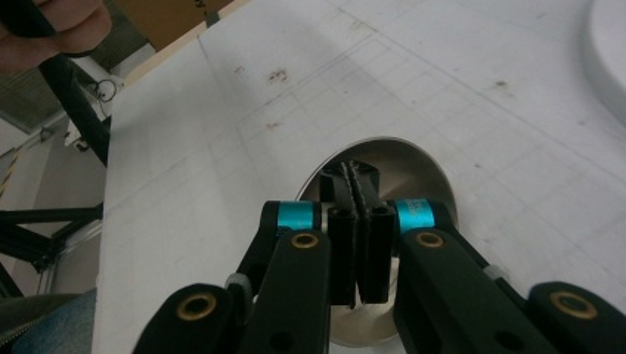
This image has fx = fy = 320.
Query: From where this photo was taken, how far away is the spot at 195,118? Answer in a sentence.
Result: The depth is 26.8 cm.
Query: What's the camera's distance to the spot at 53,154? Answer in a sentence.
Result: It's 200.2 cm away.
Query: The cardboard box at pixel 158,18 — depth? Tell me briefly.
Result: 151.6 cm or so.
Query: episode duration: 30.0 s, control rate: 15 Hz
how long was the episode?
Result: The episode lasted 30.0 s.
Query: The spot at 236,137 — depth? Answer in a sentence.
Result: The camera is 22.9 cm from the spot at 236,137.
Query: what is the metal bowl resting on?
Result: The metal bowl is on the white table.
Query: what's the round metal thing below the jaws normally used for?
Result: Holding food or other items
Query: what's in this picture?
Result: A black robot gripper with teal bands is held over a round metal bowl on a scuffed white table, with part of a person's hand at the top left.
